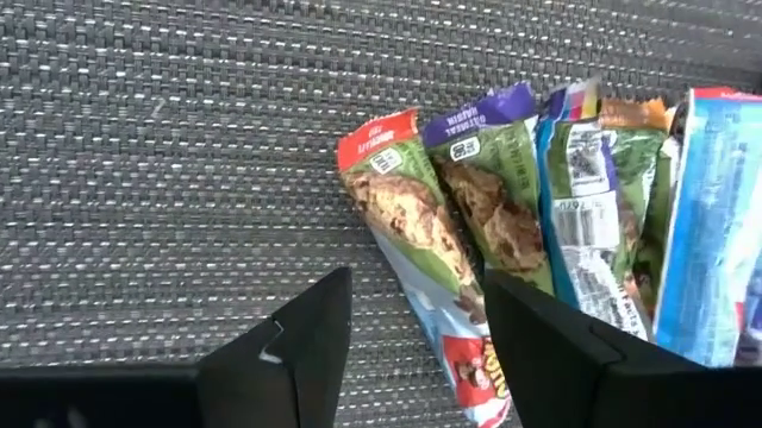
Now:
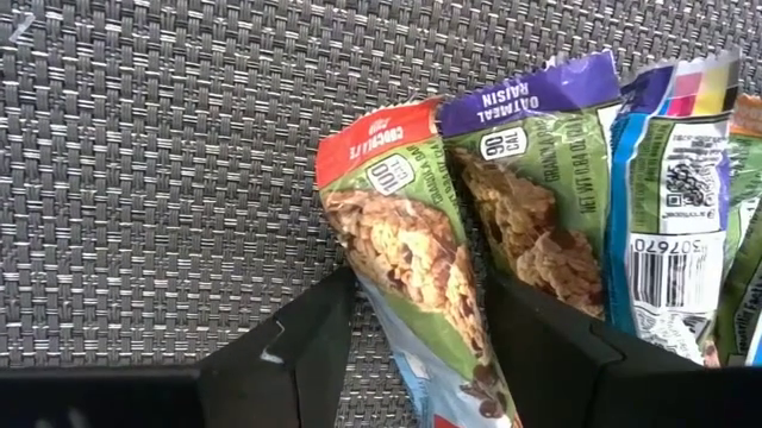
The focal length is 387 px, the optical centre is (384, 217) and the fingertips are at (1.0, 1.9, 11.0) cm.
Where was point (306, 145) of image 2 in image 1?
[327, 142]
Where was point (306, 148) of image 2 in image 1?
[328, 146]
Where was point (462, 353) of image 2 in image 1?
[448, 275]
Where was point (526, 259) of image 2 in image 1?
[490, 225]
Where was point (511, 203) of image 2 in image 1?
[474, 188]
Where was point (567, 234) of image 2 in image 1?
[514, 205]
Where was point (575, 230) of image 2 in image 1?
[518, 201]
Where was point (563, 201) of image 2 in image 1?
[508, 183]
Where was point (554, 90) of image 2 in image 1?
[494, 110]
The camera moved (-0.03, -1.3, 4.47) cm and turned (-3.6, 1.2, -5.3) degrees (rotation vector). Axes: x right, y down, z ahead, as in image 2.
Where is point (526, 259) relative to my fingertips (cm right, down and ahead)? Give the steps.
Match in image 1: (490, 225)
Lens distortion: small
With the camera's turn undone = (490, 225) rotated by (3.6, -1.2, 5.3) degrees = (481, 210)
Parallax in y = 210 - 259 = -49 px
Pixels from centre = 210 - 217 = -7 px
Depth = (focal length * move down - pixels from centre * move ahead) / parallax = (387 * (-1.3) - (-7) * 4.47) / (-49) = (-503.1 - (-31.29)) / (-49) = -471.81 / (-49) = 9.6 cm
Right of the camera = (x - centre x) * depth / focal length = (526 - 384) * 9.6 / 387 = 3.5 cm
Down from the camera = (y - centre y) * depth / focal length = (259 - 217) * 9.6 / 387 = 1.0 cm
Offset = (right, down, depth) - fingertips = (3.5, 1.0, 9.6) - (1.0, 1.9, 11.0) = (2.5, -0.9, -1.4) cm
If I closed now, would that point be between the fingertips? maybe
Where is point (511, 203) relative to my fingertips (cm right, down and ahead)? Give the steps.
Match in image 1: (474, 188)
Lens distortion: small
With the camera's turn undone = (474, 188) rotated by (3.6, -1.2, 5.3) degrees = (469, 172)
Parallax in x = 469 - 511 = -42 px
Pixels from centre = 469 - 384 = 85 px
Depth = (focal length * move right - pixels from centre * move ahead) / parallax = (387 * (-0.03) - 85 * 4.47) / (-42) = (-11.61 - 379.95) / (-42) = -391.56 / (-42) = 9.3 cm
Right of the camera = (x - centre x) * depth / focal length = (511 - 384) * 9.3 / 387 = 3.1 cm
Down from the camera = (y - centre y) * depth / focal length = (203 - 217) * 9.3 / 387 = -0.3 cm
Offset = (right, down, depth) - fingertips = (3.1, -0.3, 9.3) - (1.0, 1.9, 11.0) = (2.1, -2.2, -1.7) cm
If I closed now, would that point be between the fingertips? no
